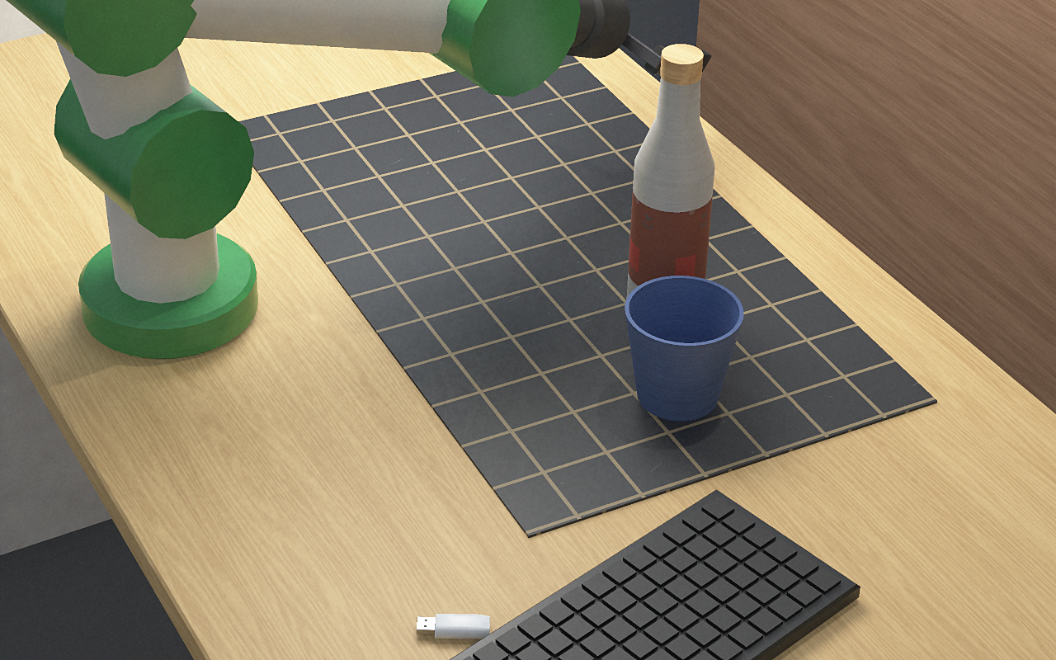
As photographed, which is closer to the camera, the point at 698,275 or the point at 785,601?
the point at 785,601

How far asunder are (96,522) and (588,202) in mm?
862

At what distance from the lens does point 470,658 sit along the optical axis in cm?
129.3

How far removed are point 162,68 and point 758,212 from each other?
545mm

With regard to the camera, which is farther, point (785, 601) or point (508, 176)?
point (508, 176)

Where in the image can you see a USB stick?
(454,626)

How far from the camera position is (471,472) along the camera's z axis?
146.3 cm

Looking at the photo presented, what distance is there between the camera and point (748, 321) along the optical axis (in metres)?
1.610

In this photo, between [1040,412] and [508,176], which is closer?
[1040,412]

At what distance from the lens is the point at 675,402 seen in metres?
1.495

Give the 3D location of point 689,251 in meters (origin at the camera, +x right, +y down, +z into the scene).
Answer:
(0.121, -0.059, 1.548)

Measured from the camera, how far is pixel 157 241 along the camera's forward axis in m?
1.528

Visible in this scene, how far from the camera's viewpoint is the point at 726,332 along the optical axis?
1512mm

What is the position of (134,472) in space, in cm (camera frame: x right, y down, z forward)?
(-27.9, 10.1, 145.7)

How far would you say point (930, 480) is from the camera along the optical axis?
1.464 meters

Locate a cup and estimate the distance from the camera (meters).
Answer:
(680,366), 1.468 meters

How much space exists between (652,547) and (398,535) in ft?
0.573

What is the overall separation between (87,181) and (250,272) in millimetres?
245

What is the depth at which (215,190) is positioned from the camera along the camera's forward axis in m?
1.509
